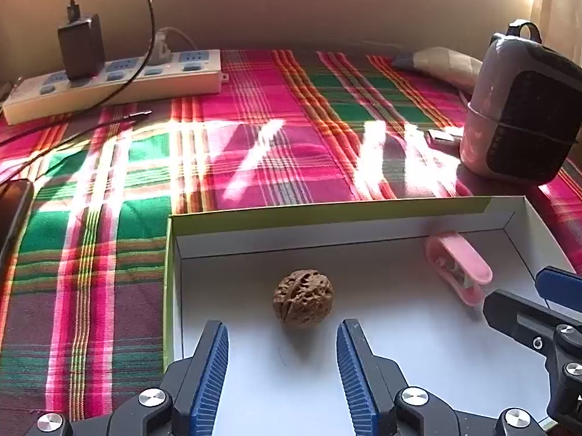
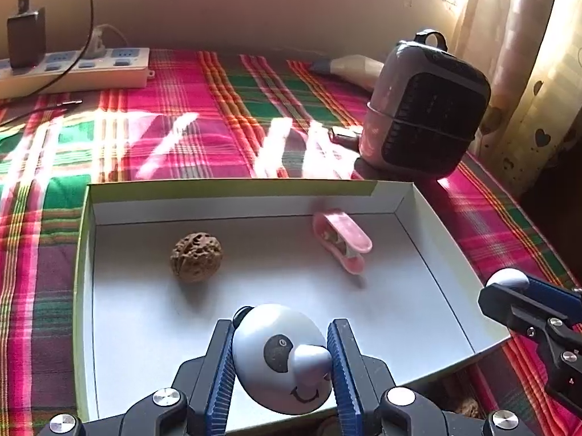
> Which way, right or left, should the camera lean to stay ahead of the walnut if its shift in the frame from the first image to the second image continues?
Left
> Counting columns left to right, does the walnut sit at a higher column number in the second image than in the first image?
No
